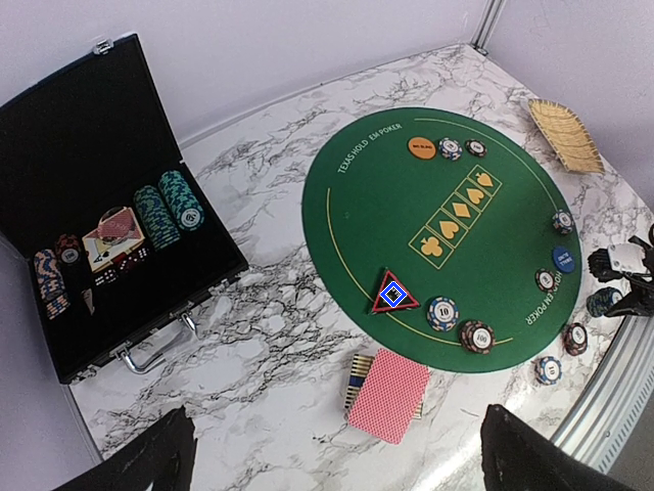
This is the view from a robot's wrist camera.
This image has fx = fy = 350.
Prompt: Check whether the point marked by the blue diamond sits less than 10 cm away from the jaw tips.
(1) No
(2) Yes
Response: (1) No

